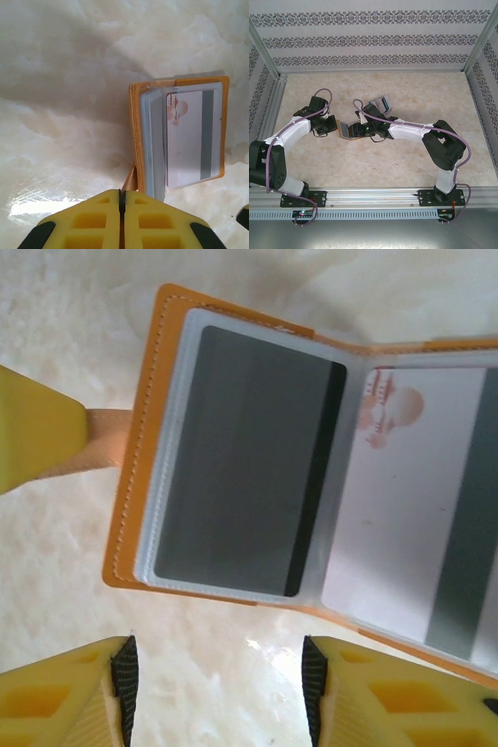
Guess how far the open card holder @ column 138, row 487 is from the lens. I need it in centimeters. 13.3 cm.
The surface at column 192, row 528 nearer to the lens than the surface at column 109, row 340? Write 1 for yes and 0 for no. 1
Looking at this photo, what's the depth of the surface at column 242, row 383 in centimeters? 13.5 cm.
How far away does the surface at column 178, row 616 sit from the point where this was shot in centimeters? 19.9 cm.
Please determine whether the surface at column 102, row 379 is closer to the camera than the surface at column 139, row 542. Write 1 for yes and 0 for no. 0
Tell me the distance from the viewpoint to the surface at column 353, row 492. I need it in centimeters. 14.1 cm.
